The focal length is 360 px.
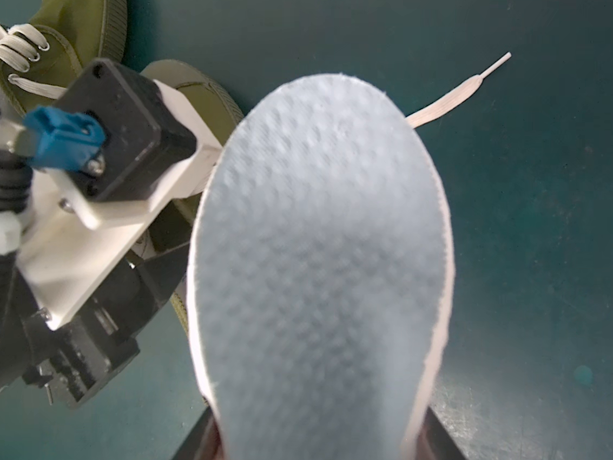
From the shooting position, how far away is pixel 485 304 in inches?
9.26

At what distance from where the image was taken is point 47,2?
1.086ft

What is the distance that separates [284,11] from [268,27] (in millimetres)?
18

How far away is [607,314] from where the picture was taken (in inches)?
8.34

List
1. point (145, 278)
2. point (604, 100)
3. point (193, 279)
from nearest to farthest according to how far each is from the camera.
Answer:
1. point (193, 279)
2. point (145, 278)
3. point (604, 100)

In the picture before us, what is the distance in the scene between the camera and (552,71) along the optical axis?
222 millimetres

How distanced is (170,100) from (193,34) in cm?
23.3

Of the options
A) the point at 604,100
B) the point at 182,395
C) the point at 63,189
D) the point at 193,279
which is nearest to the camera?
the point at 193,279

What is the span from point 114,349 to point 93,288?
0.026m

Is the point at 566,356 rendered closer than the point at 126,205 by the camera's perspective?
No

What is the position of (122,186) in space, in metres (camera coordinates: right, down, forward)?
(-0.065, -0.015, 0.128)

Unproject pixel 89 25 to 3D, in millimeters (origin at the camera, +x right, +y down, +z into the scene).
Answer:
(-198, -173, 319)

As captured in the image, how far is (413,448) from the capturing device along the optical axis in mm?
76

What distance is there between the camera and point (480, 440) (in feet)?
0.772

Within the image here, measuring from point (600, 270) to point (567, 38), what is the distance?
0.433ft

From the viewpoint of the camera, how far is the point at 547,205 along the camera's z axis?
0.223 m

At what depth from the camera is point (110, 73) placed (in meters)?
0.122

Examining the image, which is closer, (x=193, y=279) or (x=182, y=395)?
(x=193, y=279)

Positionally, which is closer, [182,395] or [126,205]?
[126,205]

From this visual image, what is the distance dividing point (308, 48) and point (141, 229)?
20.6 cm

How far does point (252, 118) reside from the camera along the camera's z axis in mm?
78

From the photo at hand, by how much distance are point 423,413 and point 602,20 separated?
0.256m

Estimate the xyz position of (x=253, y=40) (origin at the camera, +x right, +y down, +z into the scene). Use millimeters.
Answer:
(-45, -151, 303)
